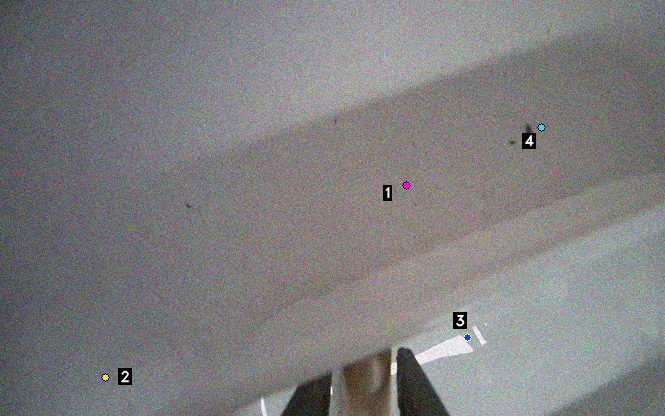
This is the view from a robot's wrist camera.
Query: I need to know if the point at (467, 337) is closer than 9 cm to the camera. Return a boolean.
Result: False
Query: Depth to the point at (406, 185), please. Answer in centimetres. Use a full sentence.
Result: The camera is separated from the point at (406, 185) by 11.2 cm.
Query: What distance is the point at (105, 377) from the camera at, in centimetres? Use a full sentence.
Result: In this image, the depth of the point at (105, 377) is roughly 10.4 cm.
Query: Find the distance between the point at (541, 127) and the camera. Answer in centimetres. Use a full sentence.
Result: The distance between the camera and the point at (541, 127) comes out to 11.7 cm.
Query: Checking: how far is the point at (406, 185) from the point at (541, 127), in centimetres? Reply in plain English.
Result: Straight-line distance, the point at (406, 185) to the point at (541, 127): 7.5 cm.
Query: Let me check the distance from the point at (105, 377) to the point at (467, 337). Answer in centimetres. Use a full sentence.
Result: The direct distance between the point at (105, 377) and the point at (467, 337) works out to 17.2 cm.
